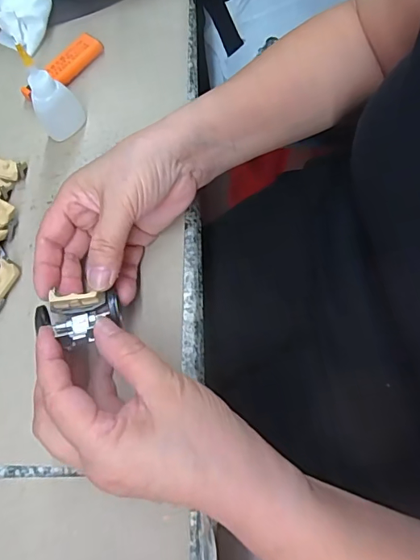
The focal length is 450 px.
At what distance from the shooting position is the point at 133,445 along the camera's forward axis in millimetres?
228

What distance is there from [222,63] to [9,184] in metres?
0.473

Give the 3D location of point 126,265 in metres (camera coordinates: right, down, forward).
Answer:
(-0.058, -0.013, 0.309)

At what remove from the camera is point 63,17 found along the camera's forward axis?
1.245ft

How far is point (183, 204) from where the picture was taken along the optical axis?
302mm

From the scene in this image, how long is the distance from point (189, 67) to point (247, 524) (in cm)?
32.6

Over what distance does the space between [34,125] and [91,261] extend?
0.165m

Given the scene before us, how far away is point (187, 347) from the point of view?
313 mm

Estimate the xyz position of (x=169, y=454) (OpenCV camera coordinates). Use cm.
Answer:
(-2.0, 7.6, 22.7)

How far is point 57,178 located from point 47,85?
7.3cm

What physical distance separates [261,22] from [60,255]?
24.36 inches

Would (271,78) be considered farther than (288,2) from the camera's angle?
No

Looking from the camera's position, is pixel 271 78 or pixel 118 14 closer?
pixel 271 78

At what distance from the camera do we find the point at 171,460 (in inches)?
8.95

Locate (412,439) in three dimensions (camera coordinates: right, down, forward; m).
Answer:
(0.122, 0.092, 0.308)

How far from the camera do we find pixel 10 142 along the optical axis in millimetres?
351

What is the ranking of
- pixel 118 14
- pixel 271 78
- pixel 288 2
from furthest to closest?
pixel 288 2, pixel 118 14, pixel 271 78

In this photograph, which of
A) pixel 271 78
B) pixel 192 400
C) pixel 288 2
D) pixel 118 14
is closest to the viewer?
pixel 192 400

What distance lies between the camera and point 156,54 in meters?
0.377

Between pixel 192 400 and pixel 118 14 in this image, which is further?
pixel 118 14

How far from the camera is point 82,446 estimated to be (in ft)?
0.744

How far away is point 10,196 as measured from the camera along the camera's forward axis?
0.339 meters

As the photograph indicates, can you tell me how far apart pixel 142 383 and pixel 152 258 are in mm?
107
